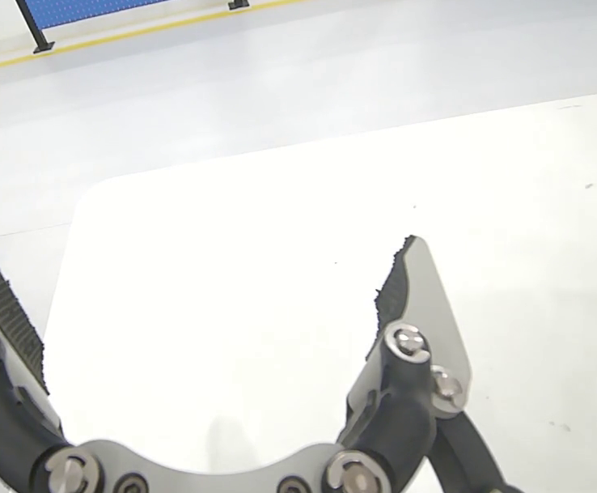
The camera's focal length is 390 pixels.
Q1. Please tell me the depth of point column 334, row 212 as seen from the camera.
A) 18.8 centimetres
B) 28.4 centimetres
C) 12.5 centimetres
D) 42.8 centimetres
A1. D)

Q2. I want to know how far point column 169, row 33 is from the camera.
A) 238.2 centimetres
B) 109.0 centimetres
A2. A)

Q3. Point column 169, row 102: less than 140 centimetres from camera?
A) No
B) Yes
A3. A)

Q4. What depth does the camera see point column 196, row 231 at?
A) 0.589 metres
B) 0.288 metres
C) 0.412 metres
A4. C)

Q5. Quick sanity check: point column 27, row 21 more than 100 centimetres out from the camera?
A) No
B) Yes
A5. B)

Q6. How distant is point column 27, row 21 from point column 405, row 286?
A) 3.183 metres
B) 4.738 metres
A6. A)

